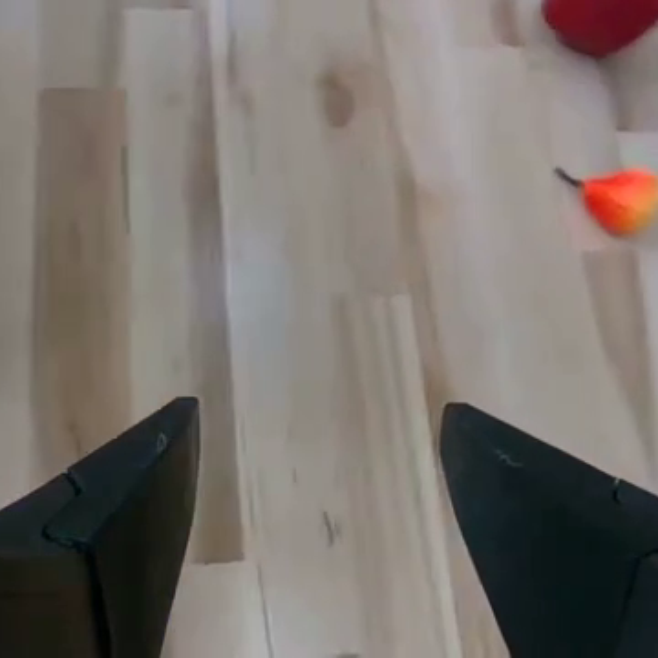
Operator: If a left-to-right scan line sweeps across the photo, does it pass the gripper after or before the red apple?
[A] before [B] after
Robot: A
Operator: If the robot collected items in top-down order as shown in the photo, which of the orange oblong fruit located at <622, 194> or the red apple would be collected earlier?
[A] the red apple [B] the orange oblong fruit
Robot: A
